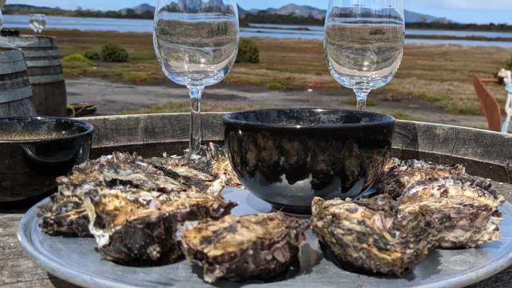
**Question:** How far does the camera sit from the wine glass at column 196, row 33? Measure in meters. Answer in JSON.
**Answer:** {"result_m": 0.843}

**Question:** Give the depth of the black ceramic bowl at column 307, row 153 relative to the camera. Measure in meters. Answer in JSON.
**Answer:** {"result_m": 0.649}

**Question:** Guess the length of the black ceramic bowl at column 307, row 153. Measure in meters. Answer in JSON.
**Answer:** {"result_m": 0.117}

